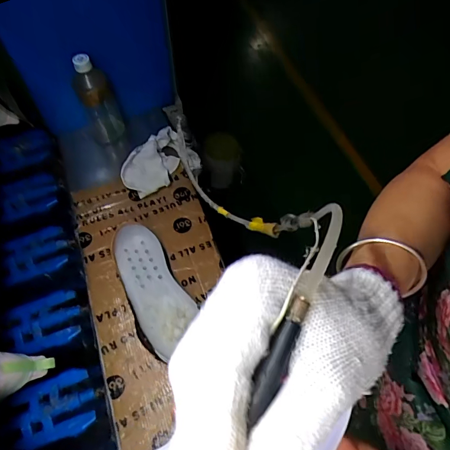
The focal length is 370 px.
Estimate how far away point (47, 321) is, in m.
0.60
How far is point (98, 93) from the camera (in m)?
0.65
